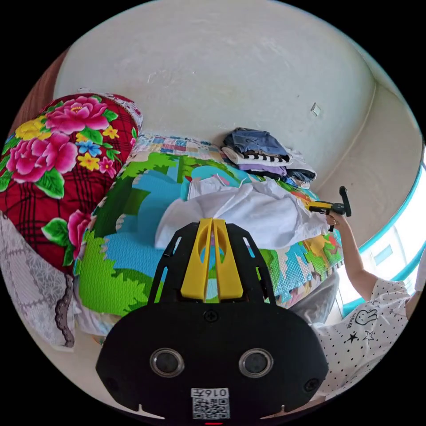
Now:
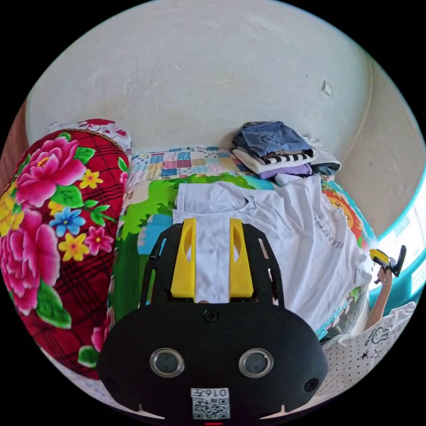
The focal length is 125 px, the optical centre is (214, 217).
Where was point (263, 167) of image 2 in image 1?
[242, 160]
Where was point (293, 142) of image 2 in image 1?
[272, 146]
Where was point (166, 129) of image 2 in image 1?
[172, 119]
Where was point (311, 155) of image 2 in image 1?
[287, 161]
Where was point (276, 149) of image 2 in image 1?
[255, 149]
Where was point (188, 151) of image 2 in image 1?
[186, 140]
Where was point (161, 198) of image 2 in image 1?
[157, 162]
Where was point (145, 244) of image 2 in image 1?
[139, 183]
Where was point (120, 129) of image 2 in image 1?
[137, 109]
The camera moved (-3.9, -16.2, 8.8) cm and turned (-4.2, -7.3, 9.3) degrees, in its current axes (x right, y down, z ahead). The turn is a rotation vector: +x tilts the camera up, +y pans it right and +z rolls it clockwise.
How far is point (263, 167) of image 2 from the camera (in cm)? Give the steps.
In image 1: (242, 160)
Lens distortion: too large to triangulate
Depth by eye ≈ 48.3 cm
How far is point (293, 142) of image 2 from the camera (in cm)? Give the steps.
In image 1: (272, 146)
Lens distortion: too large to triangulate
Depth by eye ≈ 49.1 cm
